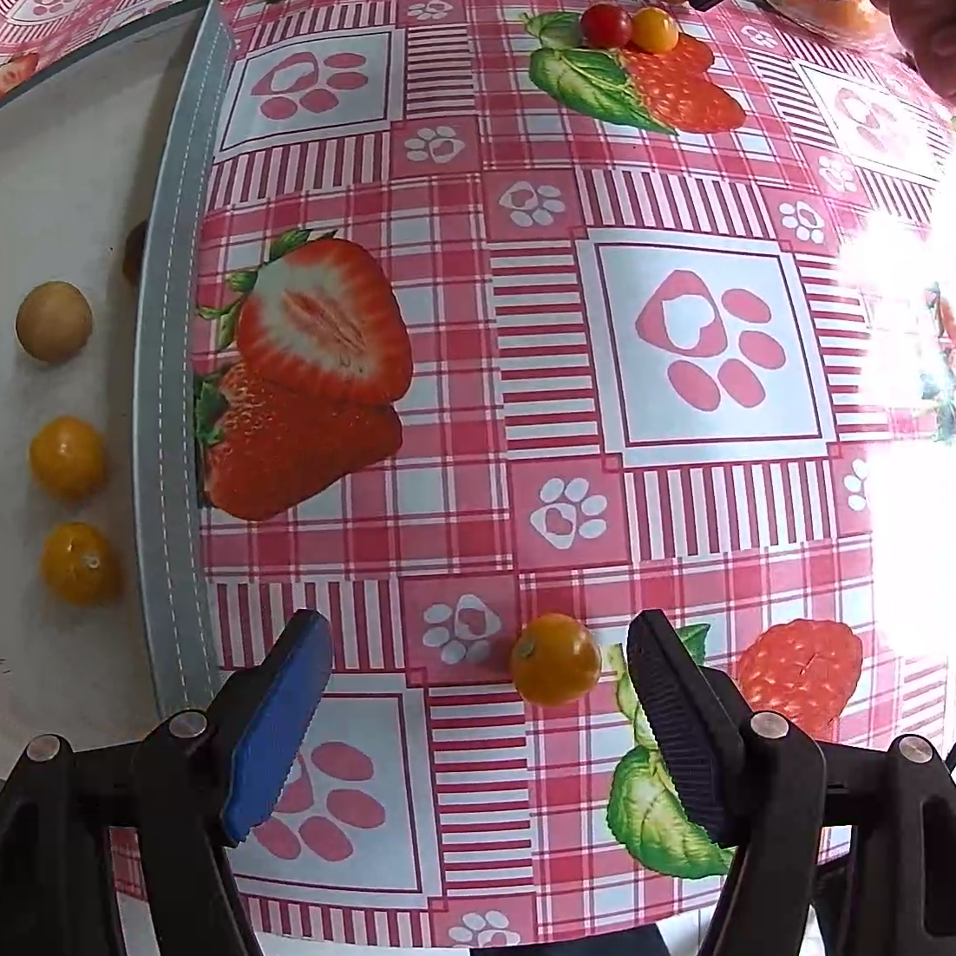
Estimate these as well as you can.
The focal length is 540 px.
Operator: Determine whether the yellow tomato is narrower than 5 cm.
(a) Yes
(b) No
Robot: a
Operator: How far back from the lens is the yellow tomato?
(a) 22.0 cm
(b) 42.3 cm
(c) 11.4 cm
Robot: c
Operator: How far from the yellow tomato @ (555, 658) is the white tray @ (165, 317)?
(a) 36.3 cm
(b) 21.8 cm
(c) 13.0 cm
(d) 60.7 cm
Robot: c
